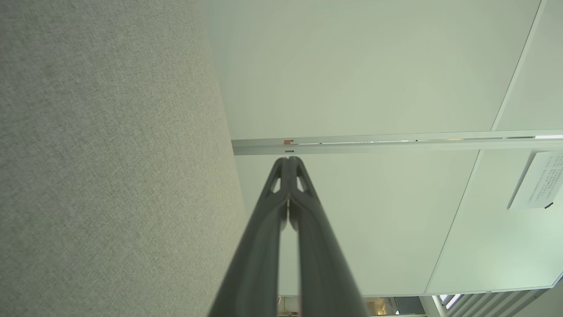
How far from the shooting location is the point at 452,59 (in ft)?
2.076

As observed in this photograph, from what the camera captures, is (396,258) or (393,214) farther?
(396,258)

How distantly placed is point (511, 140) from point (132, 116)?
3.581ft

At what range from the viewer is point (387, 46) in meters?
0.632

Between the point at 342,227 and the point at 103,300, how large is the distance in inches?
38.39

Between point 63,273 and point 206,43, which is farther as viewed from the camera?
point 206,43

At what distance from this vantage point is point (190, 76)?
30.3 cm

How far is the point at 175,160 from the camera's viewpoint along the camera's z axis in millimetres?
266

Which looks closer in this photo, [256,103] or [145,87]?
[145,87]

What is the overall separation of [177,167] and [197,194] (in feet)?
0.205

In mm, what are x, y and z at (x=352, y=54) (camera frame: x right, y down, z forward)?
(212, -312, 654)

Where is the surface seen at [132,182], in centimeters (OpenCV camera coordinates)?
(-13.8, 2.2, 20.3)

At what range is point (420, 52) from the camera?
2.074ft

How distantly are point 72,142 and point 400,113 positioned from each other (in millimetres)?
814

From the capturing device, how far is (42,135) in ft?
0.432

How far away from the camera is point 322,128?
31.20 inches

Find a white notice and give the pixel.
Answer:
[542, 180]

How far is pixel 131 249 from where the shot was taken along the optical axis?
0.204m
